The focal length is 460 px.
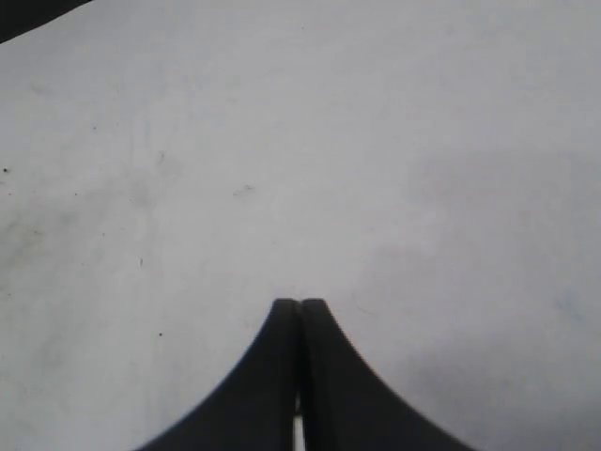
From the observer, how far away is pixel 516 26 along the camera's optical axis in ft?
0.96

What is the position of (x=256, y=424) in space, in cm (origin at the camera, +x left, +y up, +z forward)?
(0.6, -3.1, 6.5)

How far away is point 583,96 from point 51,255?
0.31 meters

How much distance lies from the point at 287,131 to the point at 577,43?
0.18 meters

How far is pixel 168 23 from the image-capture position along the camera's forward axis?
402 mm

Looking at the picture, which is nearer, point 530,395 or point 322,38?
point 530,395

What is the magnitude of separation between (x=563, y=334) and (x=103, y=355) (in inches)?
7.91

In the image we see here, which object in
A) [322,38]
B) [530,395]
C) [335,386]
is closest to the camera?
[335,386]

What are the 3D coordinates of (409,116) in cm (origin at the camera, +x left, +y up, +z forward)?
(-6.3, 5.2, 26.8)

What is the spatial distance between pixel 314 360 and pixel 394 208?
15.5cm

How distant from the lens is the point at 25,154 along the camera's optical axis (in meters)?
0.33

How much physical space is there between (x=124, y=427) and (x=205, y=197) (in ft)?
0.40

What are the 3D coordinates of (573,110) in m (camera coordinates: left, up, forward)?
(-0.142, 0.049, 0.242)

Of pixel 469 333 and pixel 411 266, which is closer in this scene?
pixel 469 333

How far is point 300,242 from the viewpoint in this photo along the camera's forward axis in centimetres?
23.2

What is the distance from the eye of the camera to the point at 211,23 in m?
0.39

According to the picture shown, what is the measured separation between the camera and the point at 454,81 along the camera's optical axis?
0.28 metres

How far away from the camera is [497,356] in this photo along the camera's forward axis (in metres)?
0.18

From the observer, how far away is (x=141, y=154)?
1.000 ft

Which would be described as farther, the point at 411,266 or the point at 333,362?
the point at 411,266

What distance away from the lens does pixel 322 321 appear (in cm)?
10.1

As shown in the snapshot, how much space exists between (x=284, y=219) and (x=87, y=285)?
4.40 inches

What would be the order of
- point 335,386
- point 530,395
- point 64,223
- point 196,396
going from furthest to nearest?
point 64,223 → point 196,396 → point 530,395 → point 335,386
